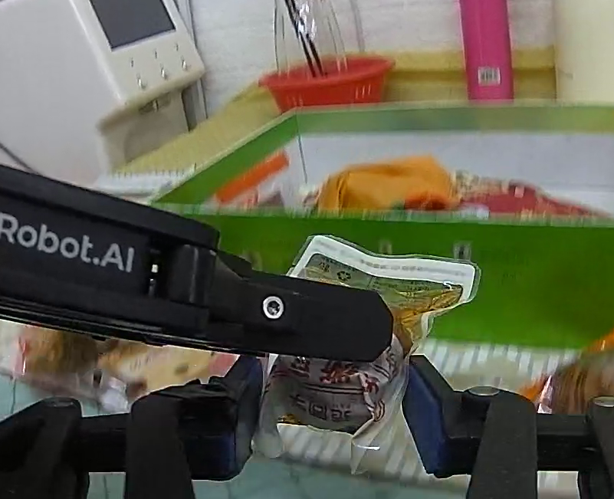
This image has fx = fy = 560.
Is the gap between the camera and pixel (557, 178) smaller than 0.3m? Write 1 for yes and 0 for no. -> 0
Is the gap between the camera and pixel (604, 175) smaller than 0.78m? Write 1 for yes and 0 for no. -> 1
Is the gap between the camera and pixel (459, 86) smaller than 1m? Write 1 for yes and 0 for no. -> 1
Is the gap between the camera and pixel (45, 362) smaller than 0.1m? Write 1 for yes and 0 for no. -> 0
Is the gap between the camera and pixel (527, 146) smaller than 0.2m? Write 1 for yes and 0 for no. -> 0
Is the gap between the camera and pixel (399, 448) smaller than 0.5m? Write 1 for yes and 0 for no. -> 1
